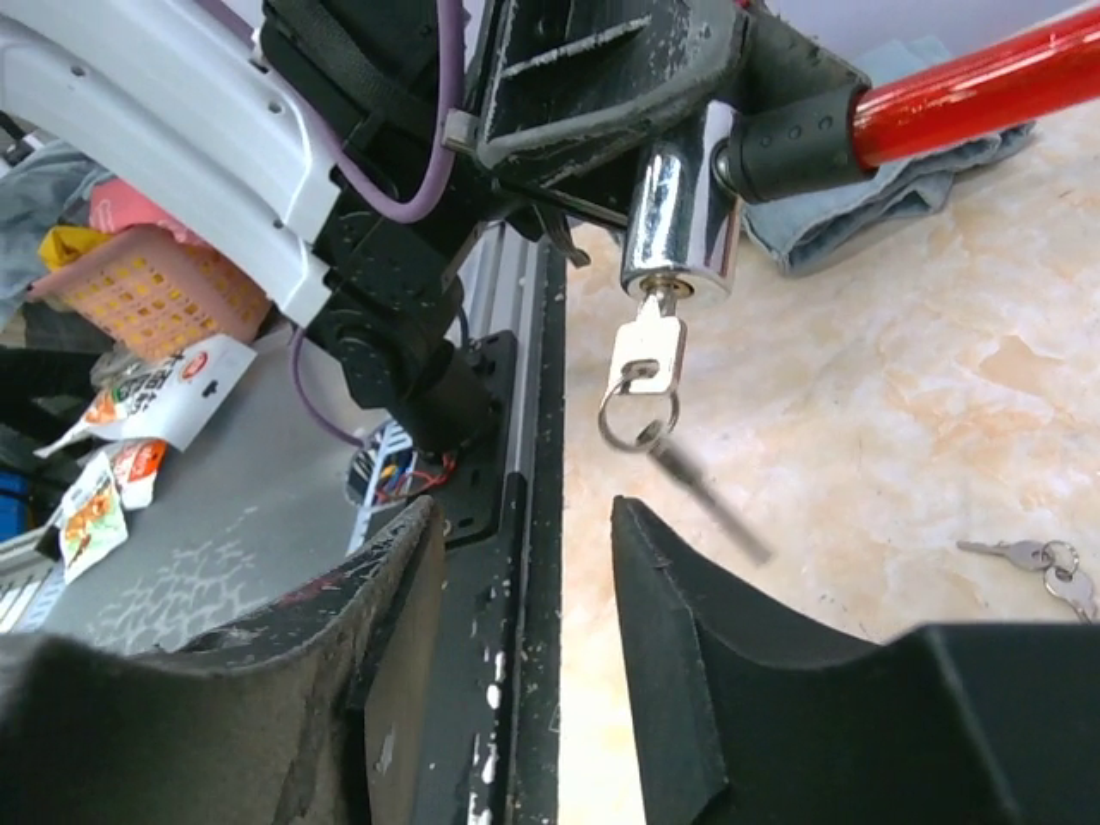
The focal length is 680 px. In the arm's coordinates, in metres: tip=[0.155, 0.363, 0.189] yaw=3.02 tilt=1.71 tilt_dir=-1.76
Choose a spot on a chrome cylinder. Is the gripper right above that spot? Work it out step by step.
Chrome cylinder: pixel (684, 222)
Spot straight below the gripper: (736, 786)
Gap right in the image ≈ 0.051 m (as if seen from straight overhead; perspective puts the point's pixel left of the landing spot)
Gap up in the image ≈ 0.029 m
Image right, in the arm's axes = (cos(yaw), sin(yaw)) = (cos(3.02), sin(3.02)) = (-0.993, 0.121)
Image up, in the arm's axes = (-sin(yaw), cos(yaw)) = (-0.121, -0.993)
Move = gap right * image right + gap up * image up = 0.051 * (-0.993, 0.121) + 0.029 * (-0.121, -0.993) = (-0.054, -0.023) m
Target = tip + move = (0.155, 0.363) + (-0.054, -0.023) = (0.101, 0.340) m
Length of the move = sqrt((-0.054)^2 + (-0.023)^2) = 0.059 m
Lined up (within 0.02 m)? 0.059 >= 0.02, so no
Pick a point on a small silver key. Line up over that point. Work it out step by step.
Small silver key: pixel (739, 531)
Spot straight below the gripper: (736, 786)
Gap right in the image ≈ 0.027 m
Gap up in the image ≈ 0.112 m
Image right, in the arm's axes = (cos(yaw), sin(yaw)) = (cos(3.02), sin(3.02)) = (-0.993, 0.121)
Image up, in the arm's axes = (-sin(yaw), cos(yaw)) = (-0.121, -0.993)
Move = gap right * image right + gap up * image up = 0.027 * (-0.993, 0.121) + 0.112 * (-0.121, -0.993) = (-0.040, -0.108) m
Target = tip + move = (0.155, 0.363) + (-0.040, -0.108) = (0.115, 0.255) m
Length of the move = sqrt((-0.040)^2 + (-0.108)^2) = 0.115 m
Already lined up (within 0.02 m)? 0.115 >= 0.02, so no
